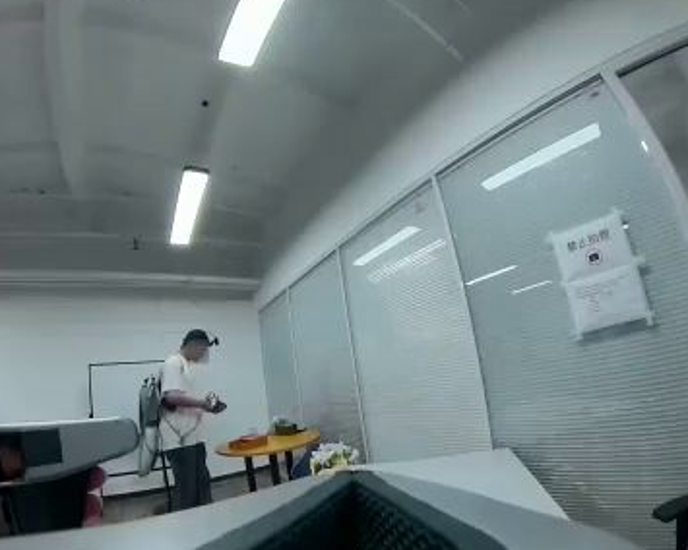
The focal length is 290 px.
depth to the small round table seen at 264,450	217 centimeters
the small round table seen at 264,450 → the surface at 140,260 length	321 centimeters
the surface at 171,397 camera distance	200 centimeters
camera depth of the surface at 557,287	117 centimeters
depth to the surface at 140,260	374 centimeters
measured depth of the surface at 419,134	200 centimeters
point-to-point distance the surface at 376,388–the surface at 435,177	156 centimeters
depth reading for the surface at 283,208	384 centimeters
